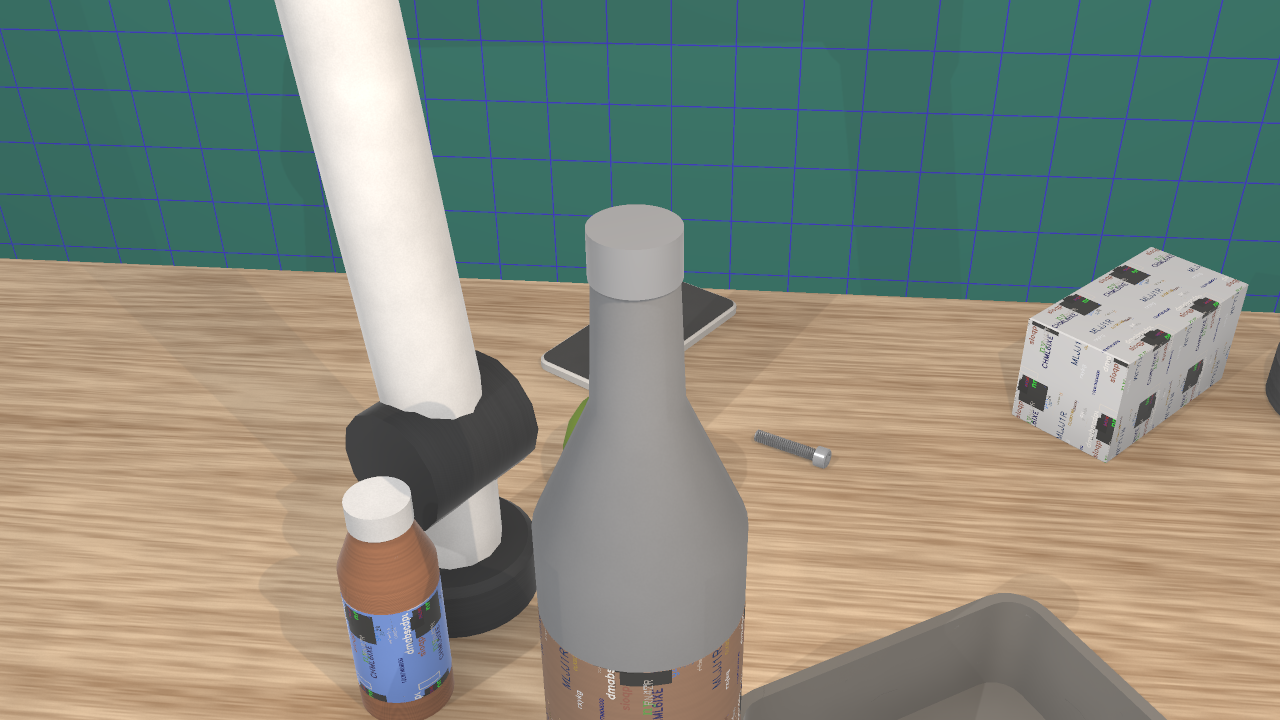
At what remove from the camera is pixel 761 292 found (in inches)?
37.15

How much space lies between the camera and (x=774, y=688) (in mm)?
548

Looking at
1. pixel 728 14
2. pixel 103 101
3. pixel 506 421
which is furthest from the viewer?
pixel 103 101

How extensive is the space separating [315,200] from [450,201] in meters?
0.130

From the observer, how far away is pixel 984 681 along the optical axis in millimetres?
618

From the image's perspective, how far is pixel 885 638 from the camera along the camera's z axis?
0.571 meters

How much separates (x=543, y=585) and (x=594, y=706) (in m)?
0.049

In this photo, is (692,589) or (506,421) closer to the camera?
(692,589)

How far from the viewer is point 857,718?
0.585m

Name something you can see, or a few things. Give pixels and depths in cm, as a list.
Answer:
- bolt (795, 448): 76.9 cm
- box (1127, 351): 73.6 cm

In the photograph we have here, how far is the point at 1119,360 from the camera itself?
2.397ft

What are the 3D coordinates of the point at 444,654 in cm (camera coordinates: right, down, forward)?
(-9.3, 14.0, 60.3)

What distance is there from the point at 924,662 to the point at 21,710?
43.5 centimetres

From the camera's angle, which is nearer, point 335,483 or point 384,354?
point 384,354

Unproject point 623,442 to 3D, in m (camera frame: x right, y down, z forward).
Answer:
(-0.005, 0.026, 0.405)

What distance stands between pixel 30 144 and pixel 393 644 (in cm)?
83.4

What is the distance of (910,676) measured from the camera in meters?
0.587

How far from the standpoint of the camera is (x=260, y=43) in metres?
1.108
